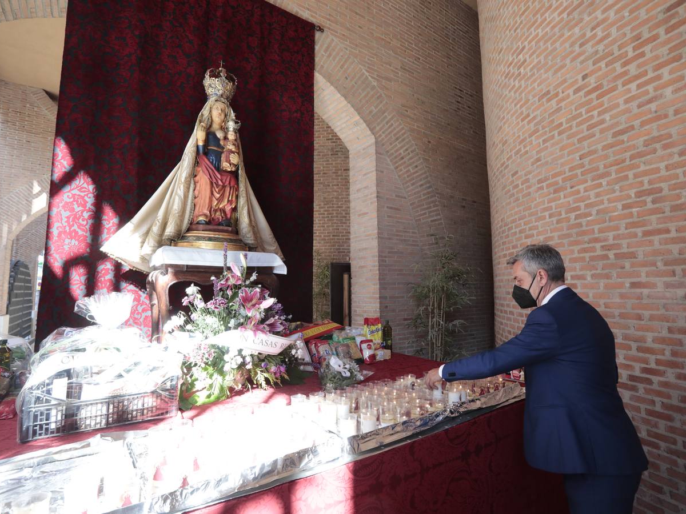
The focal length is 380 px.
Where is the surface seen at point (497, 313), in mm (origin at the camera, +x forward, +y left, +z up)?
(5073, -2117, -770)

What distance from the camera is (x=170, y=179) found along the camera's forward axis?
3413 millimetres

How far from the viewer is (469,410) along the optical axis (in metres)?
1.78

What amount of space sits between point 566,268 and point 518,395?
1.71 metres

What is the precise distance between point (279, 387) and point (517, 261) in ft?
5.37

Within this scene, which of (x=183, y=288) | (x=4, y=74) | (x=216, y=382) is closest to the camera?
(x=216, y=382)

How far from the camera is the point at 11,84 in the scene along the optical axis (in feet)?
26.1

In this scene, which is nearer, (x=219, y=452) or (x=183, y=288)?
(x=219, y=452)

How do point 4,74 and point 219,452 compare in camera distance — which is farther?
point 4,74

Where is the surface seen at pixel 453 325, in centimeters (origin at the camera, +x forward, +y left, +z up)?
(623, -185, -115)

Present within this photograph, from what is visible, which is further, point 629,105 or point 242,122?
point 242,122

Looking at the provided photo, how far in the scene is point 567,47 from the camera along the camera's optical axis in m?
3.30

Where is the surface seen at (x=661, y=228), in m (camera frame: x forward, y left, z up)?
(2.54, -2.22, 0.20)

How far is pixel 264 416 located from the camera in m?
1.58

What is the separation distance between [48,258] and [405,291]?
4.40 m

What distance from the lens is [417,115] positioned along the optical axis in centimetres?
625

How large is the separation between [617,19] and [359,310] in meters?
4.48

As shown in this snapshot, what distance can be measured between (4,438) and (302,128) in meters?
4.24

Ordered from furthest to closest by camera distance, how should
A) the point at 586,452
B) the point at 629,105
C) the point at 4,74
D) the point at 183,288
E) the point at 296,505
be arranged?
the point at 4,74 → the point at 183,288 → the point at 629,105 → the point at 586,452 → the point at 296,505

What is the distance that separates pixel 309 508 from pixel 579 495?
1194mm

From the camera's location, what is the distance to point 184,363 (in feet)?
7.22

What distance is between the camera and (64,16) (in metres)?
4.14

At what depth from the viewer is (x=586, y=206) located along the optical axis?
10.2ft
